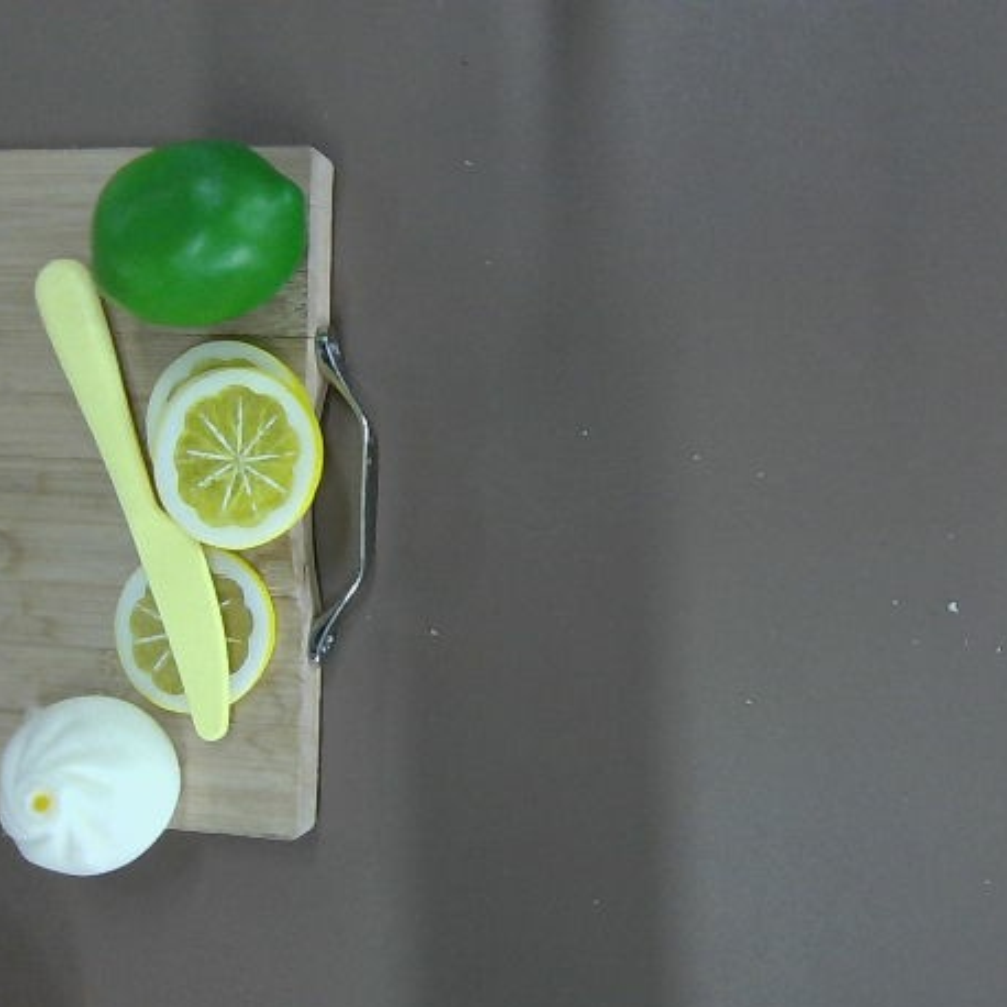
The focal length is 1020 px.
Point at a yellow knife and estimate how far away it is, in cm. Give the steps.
Location: (172, 559)
Edges: (56, 259), (228, 716)
Span in pixels = √((228 − 56)² + (716 − 259)²) = 488 px
True span ≈ 16.8 cm
Distance = focal length × true span / span in pixels = 1020 × 16.8 / 488 = 35.1 cm
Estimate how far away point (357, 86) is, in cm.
35.8
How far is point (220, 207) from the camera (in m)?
0.304
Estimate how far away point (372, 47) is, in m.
0.356
